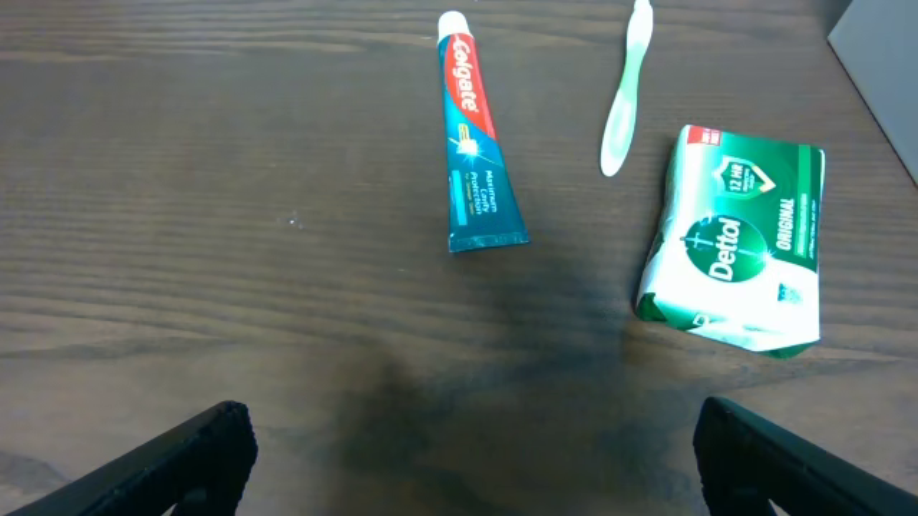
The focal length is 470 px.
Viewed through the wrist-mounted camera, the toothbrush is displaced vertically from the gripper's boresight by 1.3 in up.
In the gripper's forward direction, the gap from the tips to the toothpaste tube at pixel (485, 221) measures 4.7 in.
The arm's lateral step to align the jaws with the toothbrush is 3.0 in right.
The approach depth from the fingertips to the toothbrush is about 6.4 in.
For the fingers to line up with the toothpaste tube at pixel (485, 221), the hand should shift 0.4 in right.
